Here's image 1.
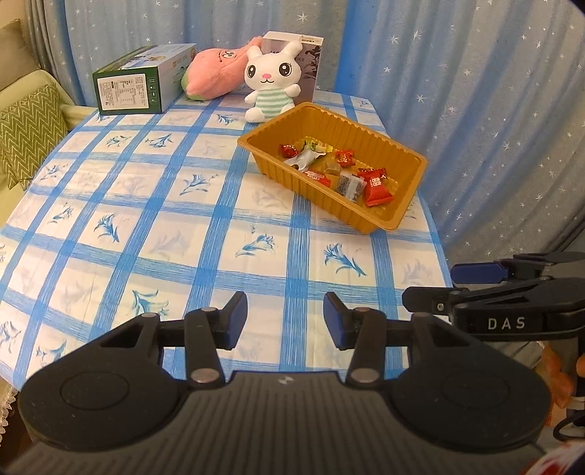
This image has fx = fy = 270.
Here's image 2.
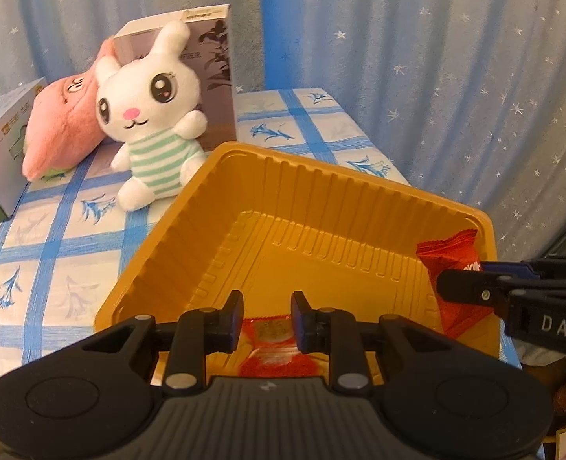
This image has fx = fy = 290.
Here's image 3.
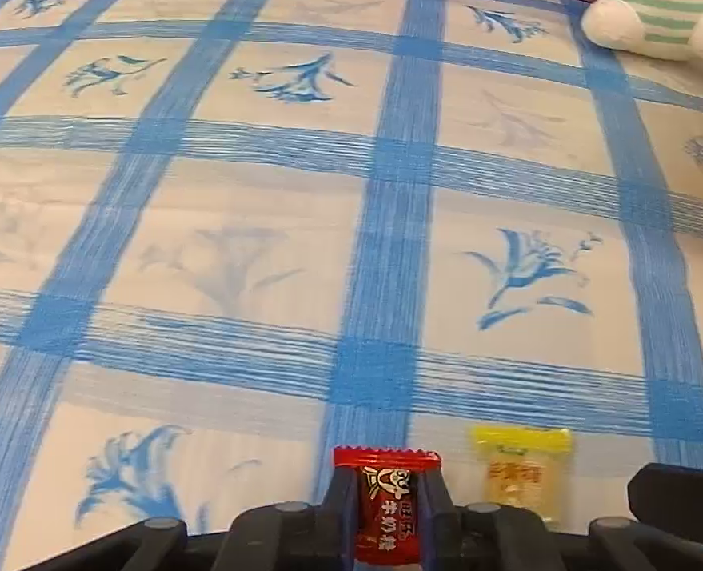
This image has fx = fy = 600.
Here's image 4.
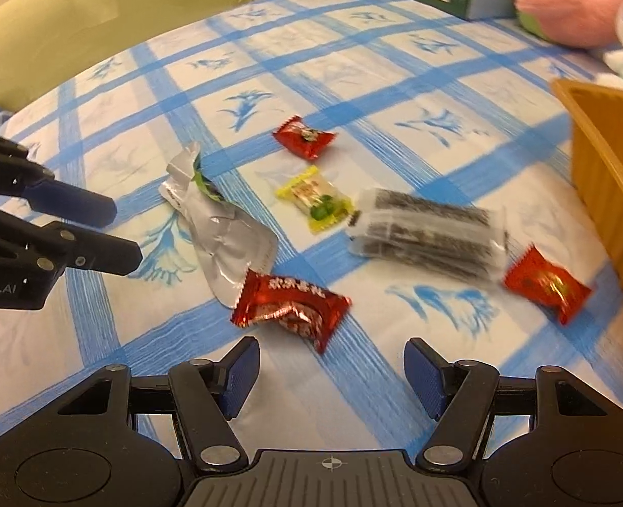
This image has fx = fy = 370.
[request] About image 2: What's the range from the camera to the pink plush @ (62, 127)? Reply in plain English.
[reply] Approximately 11.4 inches.
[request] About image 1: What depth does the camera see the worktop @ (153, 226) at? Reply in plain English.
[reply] Approximately 14.6 inches.
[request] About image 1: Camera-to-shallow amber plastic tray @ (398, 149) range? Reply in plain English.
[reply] It's 17.9 inches away.
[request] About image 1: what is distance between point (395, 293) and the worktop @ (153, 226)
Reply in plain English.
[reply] Close to 14.0 inches.
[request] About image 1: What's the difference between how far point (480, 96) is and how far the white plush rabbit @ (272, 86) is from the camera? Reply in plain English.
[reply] Point (480, 96) sits 3.1 inches further back.
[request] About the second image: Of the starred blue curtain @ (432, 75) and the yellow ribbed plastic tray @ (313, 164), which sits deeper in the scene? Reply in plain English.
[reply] I'd go with the starred blue curtain.
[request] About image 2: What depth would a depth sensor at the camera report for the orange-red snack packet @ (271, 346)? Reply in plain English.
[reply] It's 7.7 inches away.
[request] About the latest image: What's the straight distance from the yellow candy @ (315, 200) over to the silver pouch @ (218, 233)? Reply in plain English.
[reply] I get 2.3 inches.
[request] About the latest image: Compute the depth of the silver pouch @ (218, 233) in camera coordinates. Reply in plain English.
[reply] It's 8.1 inches away.
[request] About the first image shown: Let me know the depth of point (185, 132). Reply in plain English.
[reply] 20.7 inches.
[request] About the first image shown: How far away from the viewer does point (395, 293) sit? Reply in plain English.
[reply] Close to 13.5 inches.
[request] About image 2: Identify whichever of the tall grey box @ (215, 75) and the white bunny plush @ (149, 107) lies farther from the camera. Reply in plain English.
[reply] Looks like the tall grey box.
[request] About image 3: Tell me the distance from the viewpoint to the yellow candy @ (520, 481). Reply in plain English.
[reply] The yellow candy @ (520, 481) sits about 6.5 inches away.
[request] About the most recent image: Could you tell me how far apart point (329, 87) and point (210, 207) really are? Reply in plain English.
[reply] Looks like 7.2 inches.
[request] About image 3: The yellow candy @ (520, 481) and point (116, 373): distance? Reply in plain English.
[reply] Around 5.5 inches, point to point.
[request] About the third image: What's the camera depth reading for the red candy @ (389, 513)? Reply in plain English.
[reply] The red candy @ (389, 513) sits about 5.6 inches away.
